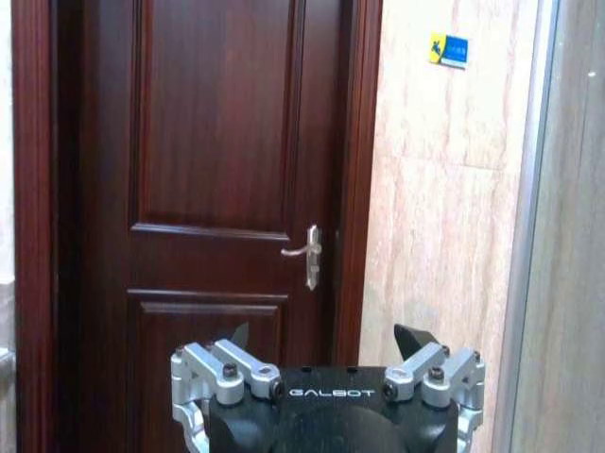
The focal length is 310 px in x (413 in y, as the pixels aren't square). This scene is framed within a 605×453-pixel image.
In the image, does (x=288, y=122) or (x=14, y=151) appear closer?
(x=14, y=151)

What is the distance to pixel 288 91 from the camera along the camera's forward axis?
34.66 inches

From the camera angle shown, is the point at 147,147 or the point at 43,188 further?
the point at 147,147

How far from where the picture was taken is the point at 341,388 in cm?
13.6

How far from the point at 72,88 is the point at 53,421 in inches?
23.56

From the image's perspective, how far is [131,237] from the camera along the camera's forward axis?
0.812 m

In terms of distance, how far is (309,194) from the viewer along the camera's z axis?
91.0 centimetres

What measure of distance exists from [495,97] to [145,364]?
1.174 m

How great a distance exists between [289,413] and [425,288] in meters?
0.853

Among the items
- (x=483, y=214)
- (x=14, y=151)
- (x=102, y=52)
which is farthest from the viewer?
(x=483, y=214)

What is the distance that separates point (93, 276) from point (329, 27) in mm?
833

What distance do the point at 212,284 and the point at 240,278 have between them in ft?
0.261

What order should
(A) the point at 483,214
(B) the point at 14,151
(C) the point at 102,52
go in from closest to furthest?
1. (B) the point at 14,151
2. (C) the point at 102,52
3. (A) the point at 483,214

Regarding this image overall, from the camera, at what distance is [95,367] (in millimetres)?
808

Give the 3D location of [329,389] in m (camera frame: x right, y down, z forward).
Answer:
(0.010, 0.054, 0.135)

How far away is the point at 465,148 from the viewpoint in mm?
900

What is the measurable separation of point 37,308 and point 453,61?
1.159m

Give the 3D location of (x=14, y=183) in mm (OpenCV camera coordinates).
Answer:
(-630, -72, 647)

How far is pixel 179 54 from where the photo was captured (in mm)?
813

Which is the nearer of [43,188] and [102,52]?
[43,188]

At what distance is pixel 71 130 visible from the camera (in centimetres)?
72.9

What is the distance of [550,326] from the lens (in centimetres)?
88.5

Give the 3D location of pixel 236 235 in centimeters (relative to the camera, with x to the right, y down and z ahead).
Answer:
(-20.3, 1.4, 87.1)
